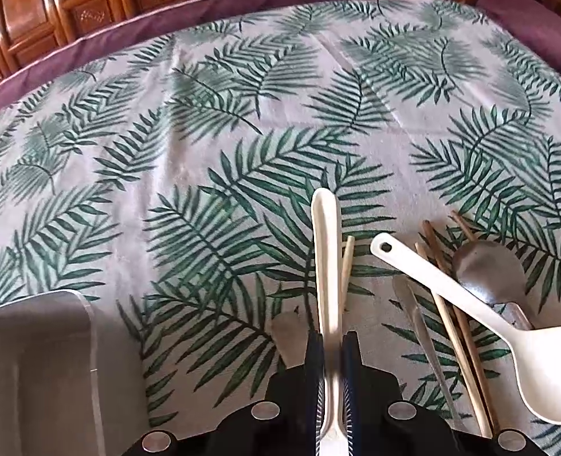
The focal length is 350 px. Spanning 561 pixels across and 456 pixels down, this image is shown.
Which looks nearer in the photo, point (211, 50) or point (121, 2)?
point (211, 50)

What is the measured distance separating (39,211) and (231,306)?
8.83 inches

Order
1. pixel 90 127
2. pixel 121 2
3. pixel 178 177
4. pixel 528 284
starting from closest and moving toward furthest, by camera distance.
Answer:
pixel 528 284 → pixel 178 177 → pixel 90 127 → pixel 121 2

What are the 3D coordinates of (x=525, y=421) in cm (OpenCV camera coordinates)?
(13.4, 10.8, 14.1)

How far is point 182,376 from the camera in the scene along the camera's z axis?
0.604ft

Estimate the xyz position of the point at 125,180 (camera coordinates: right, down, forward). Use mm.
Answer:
(-134, -42, 282)

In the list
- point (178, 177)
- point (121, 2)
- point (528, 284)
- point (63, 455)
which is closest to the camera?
point (63, 455)

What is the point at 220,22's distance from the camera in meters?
0.452

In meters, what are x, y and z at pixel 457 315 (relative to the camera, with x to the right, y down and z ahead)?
(0.102, 0.051, 0.182)

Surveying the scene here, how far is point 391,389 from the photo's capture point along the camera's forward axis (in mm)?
85

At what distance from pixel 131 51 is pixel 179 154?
28.6 cm

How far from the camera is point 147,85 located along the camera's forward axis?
0.372 m

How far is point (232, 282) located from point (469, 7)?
0.618 meters

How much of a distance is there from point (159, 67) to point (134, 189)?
213mm

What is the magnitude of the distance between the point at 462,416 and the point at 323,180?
0.598 feet

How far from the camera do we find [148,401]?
0.582ft

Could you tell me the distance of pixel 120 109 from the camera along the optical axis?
0.350 m

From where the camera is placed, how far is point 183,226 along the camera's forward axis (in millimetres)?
244

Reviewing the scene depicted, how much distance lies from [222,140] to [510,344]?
26.4 centimetres

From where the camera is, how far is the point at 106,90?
0.384 m

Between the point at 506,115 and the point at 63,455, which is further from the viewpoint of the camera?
the point at 506,115

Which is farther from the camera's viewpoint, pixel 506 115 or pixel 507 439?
pixel 506 115

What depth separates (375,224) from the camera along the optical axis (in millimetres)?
228
